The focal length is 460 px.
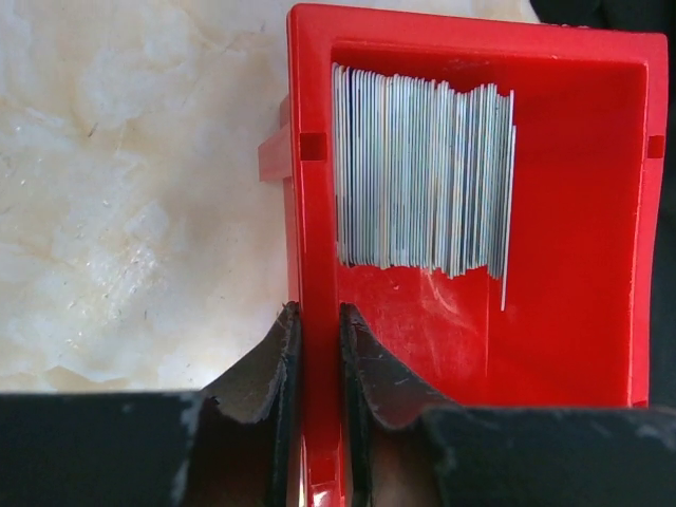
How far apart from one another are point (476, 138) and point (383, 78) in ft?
0.106

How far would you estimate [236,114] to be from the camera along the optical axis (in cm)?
18.5

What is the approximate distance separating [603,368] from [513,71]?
0.106m

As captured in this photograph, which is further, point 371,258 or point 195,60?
point 195,60

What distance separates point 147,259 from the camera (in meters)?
0.183

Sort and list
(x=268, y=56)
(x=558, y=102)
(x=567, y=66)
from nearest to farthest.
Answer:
(x=567, y=66)
(x=558, y=102)
(x=268, y=56)

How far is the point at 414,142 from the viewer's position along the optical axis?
0.129 m

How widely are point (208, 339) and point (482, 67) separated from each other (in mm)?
147

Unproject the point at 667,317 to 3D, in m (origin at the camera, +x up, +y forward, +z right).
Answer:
(-0.034, 0.248, 0.175)

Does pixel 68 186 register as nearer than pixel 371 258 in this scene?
No

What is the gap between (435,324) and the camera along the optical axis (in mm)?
213

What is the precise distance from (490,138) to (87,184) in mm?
147

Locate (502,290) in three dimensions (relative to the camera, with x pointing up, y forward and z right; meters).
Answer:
(-0.017, 0.205, 0.073)

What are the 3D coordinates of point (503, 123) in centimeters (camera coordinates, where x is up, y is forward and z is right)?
(3.8, 13.6, 4.9)

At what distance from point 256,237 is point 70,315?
0.081 metres

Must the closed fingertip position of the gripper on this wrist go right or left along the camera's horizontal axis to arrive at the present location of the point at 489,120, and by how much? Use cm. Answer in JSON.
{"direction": "right", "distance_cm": 5.0}

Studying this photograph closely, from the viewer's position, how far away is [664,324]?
0.249 m

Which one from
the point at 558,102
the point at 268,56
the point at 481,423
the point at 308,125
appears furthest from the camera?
the point at 268,56

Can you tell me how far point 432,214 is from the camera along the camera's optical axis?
0.135 meters

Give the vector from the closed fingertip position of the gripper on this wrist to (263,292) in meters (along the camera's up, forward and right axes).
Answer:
(0.002, 0.050, -0.027)

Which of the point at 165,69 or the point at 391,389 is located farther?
the point at 165,69

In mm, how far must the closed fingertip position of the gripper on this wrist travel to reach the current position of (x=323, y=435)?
39

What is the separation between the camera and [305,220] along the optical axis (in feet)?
0.388

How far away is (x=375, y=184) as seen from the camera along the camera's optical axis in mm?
129

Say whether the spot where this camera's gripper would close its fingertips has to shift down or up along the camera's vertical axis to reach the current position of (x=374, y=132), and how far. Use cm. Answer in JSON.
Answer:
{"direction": "up", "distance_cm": 5.3}

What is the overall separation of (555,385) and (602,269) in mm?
53

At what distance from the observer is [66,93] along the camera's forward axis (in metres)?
0.166
